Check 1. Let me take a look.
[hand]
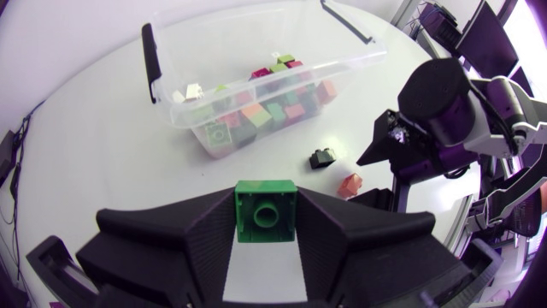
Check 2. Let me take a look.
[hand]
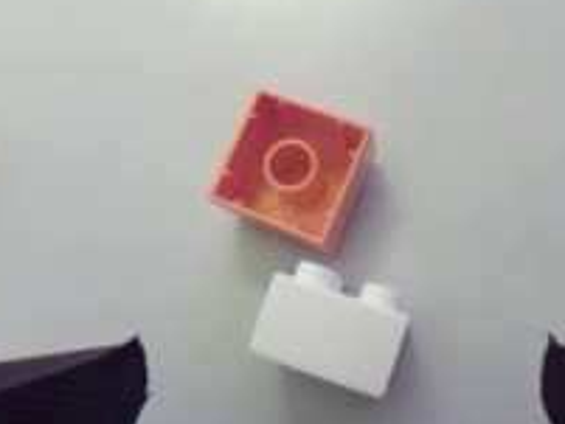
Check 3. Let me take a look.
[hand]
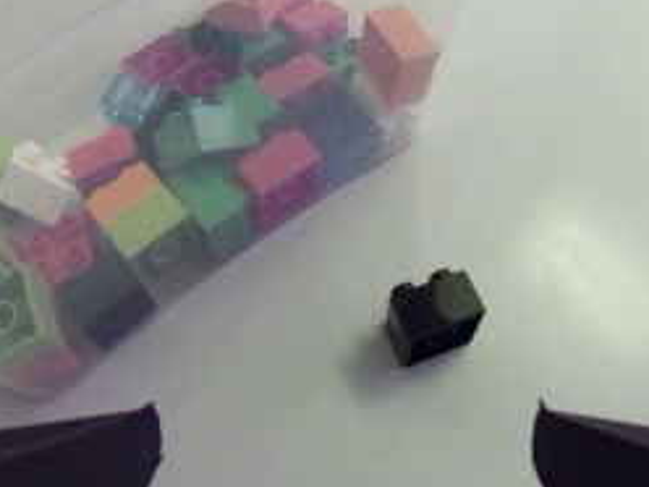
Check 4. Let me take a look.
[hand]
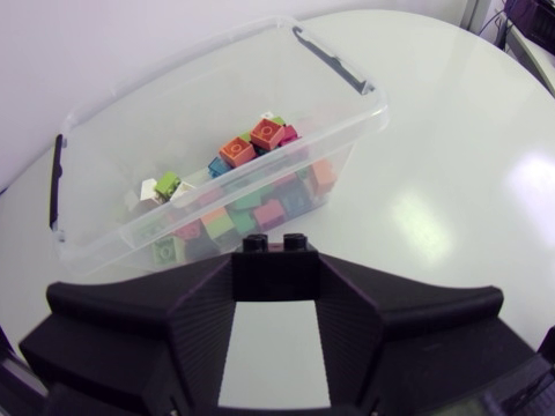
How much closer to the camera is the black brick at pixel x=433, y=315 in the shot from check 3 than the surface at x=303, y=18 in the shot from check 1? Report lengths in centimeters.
9.1 centimeters
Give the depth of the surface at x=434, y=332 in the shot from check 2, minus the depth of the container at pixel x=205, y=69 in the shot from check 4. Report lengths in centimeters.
-9.1 centimeters
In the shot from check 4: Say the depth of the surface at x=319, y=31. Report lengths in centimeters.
50.6 centimeters
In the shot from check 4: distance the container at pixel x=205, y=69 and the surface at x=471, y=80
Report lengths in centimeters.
55.6 centimeters
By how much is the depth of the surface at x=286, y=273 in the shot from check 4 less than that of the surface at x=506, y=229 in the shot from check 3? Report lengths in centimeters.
16.8 centimeters
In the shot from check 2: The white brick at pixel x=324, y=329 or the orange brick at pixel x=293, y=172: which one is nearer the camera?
the white brick
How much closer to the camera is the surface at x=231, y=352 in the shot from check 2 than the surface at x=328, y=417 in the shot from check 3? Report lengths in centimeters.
5.2 centimeters
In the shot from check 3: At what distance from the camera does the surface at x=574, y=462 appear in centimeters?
8.6 centimeters
